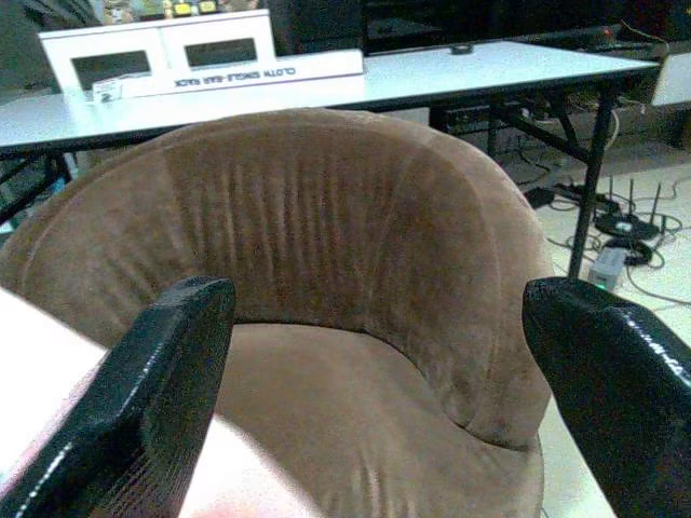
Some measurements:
Farther one, the spot at pixel (299, 331) or the spot at pixel (493, 354)?
A. the spot at pixel (493, 354)
B. the spot at pixel (299, 331)
B
How long would a straight line from the spot at pixel (255, 313) to the spot at pixel (493, 354) be?
A. 137.7 centimeters
B. 80.4 centimeters
C. 46.9 centimeters
C
Please report the distance between the lens and the spot at pixel (279, 202).
A. 164.8 centimeters
B. 348.9 centimeters
C. 77.8 centimeters
C
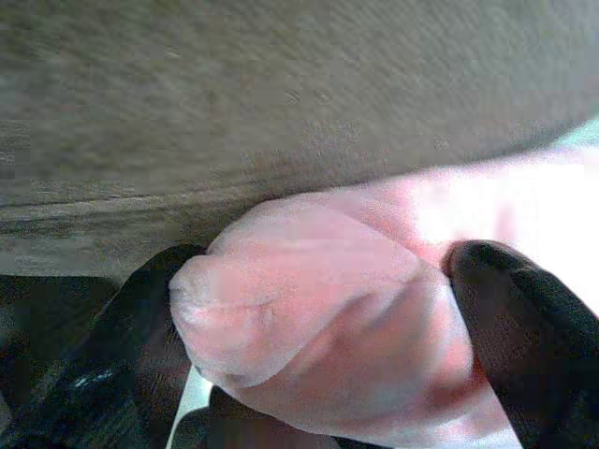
Farther one, the spot at pixel (458, 346) or the spot at pixel (563, 201)?
A. the spot at pixel (458, 346)
B. the spot at pixel (563, 201)
B
How long would a straight line from the spot at pixel (563, 201) to the spot at pixel (134, 336) be?
A. 11.9 centimeters
B. 6.9 centimeters
C. 20.5 centimeters
A
Please report the distance between the lens and the spot at pixel (420, 306).
A. 8.6 centimeters
B. 35.5 centimeters
C. 17.5 centimeters
D. 4.3 centimeters
A
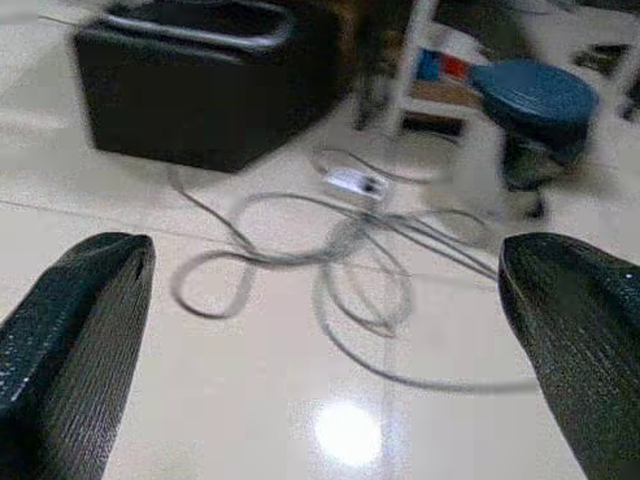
Farther one, the spot at pixel (320, 378) or the spot at pixel (391, 204)?
A. the spot at pixel (391, 204)
B. the spot at pixel (320, 378)
A
How long would a straight line from the spot at pixel (320, 378) to the spot at pixel (322, 295) be?
A. 33.5 centimeters
B. 63.1 centimeters
C. 9.4 centimeters
D. 17.7 centimeters
D
Please report the distance between the lens and the spot at pixel (377, 244).
A. 69.4 centimeters
B. 116.5 centimeters
B
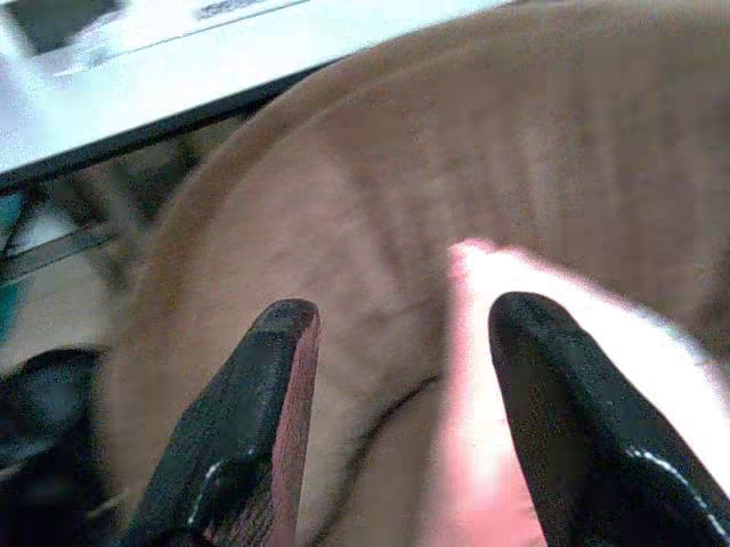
Farther one, the spot at pixel (410, 359) or the spot at pixel (64, 446)?
A. the spot at pixel (410, 359)
B. the spot at pixel (64, 446)
B
How long would a straight line from the spot at pixel (428, 298) to the spot at pixel (666, 193) be?
A. 42.2 centimeters
B. 26.5 centimeters
C. 16.7 centimeters
D. 67.2 centimeters
B
Please report the distance between the lens and the spot at pixel (358, 473).
A. 50.8 centimeters
B. 79.1 centimeters
A
